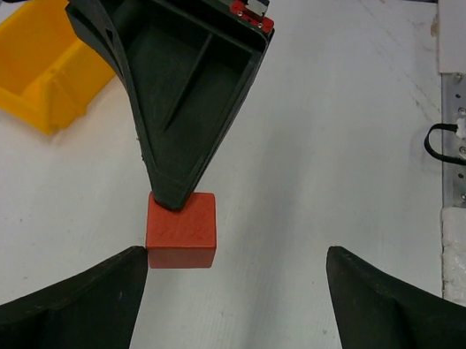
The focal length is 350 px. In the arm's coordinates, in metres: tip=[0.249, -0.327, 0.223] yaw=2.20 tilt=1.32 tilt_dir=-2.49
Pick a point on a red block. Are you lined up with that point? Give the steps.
Red block: pixel (182, 231)
Spot straight below the gripper: (258, 339)
Error right in the picture ≈ -0.022 m
Error up in the picture ≈ 0.014 m
Picture right, in the arm's axes = (cos(yaw), sin(yaw)) = (cos(2.20), sin(2.20)) = (-0.589, 0.808)
Picture up, in the arm's axes = (-sin(yaw), cos(yaw)) = (-0.808, -0.589)
Move = error right * picture right + error up * picture up = -0.022 * (-0.589, 0.808) + 0.014 * (-0.808, -0.589) = (0.002, -0.026) m
New position = tip + move = (0.249, -0.327) + (0.002, -0.026) = (0.251, -0.353) m
Distance to move = sqrt(0.002^2 + (-0.026)^2) = 0.026 m
Lined up (within 0.02 m)? 0.026 >= 0.02, so no
